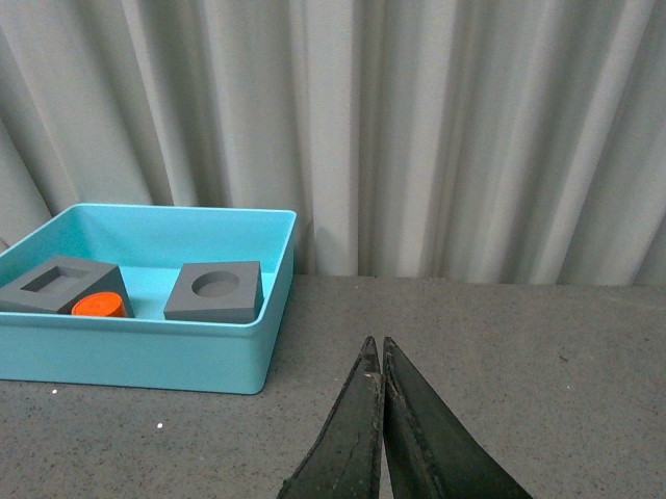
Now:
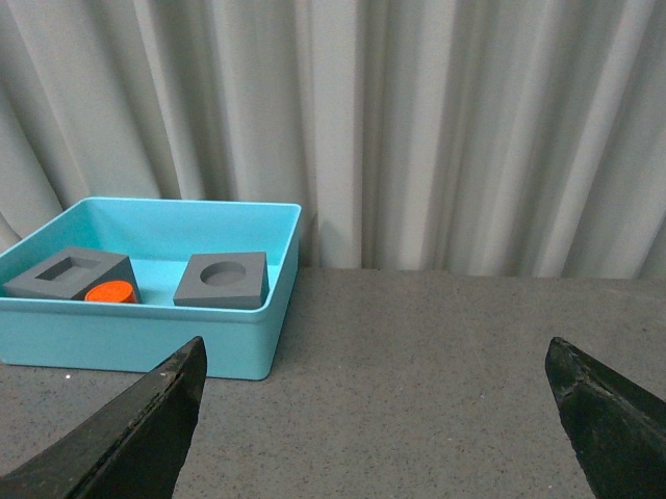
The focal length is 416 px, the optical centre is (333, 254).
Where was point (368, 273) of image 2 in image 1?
[365, 281]
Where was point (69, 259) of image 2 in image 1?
[56, 268]
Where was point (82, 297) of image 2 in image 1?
[69, 310]
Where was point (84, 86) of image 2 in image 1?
[72, 90]
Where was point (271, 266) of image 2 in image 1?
[265, 275]
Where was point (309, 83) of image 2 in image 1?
[304, 87]
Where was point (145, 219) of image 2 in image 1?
[136, 226]
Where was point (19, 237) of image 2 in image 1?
[6, 245]
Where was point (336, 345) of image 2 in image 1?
[332, 357]
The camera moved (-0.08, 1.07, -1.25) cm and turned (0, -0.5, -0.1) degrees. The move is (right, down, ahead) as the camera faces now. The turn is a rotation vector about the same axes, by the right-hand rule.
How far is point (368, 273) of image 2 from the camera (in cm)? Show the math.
Match in image 1: (365, 281)
Lens distortion: small
With the camera's turn undone = (365, 281) rotated by (0, 0.5, 0.1) degrees = (369, 281)
Shift in y = 281 - 273 = 8 px, too small to triangulate
Depth ≈ 60.5 cm
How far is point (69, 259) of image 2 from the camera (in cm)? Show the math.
Match in image 1: (56, 268)
Lens distortion: small
With the camera's turn undone = (56, 268) rotated by (0, 0.5, 0.1) degrees = (61, 267)
Shift in x = 61 - 69 = -8 px, too small to triangulate
Depth ≈ 49.1 cm
